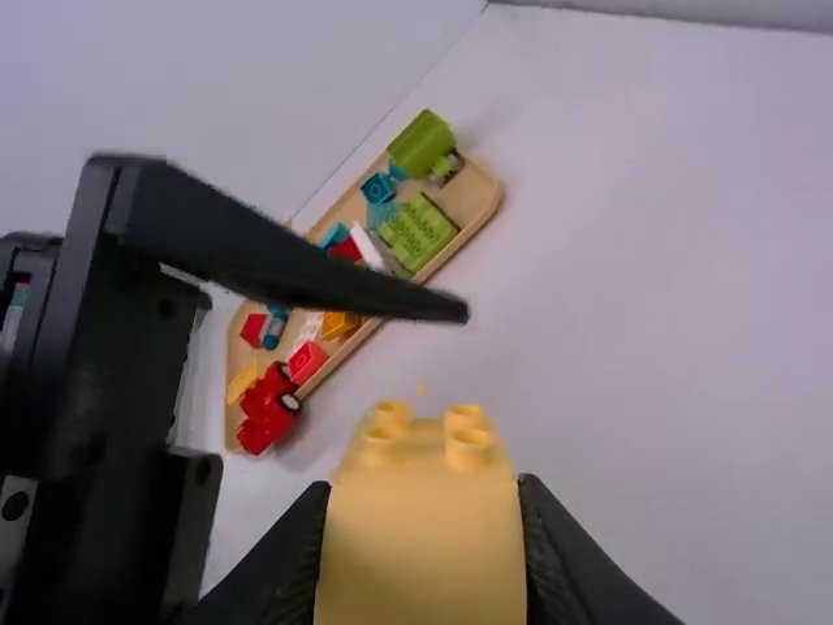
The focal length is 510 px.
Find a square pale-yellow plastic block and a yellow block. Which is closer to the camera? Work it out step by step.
Square pale-yellow plastic block: at (423, 546), depth: about 7.9 cm
Yellow block: at (255, 367), depth: about 55.0 cm
Comparison: 7.9 < 55.0
Closer: square pale-yellow plastic block
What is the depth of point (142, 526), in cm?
13.5
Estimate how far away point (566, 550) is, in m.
0.065
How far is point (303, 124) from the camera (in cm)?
74.6
